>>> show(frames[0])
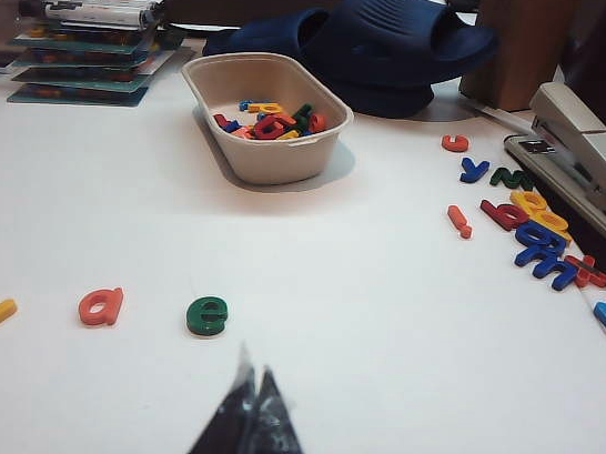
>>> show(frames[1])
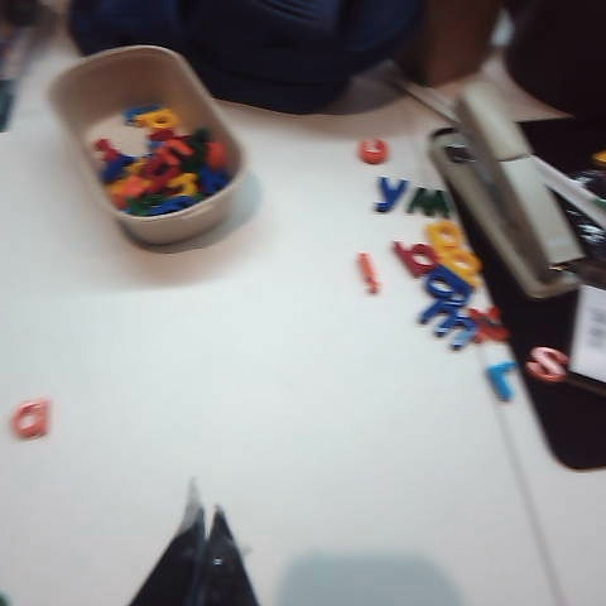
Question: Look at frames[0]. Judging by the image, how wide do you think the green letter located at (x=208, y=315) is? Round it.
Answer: 0.02 m

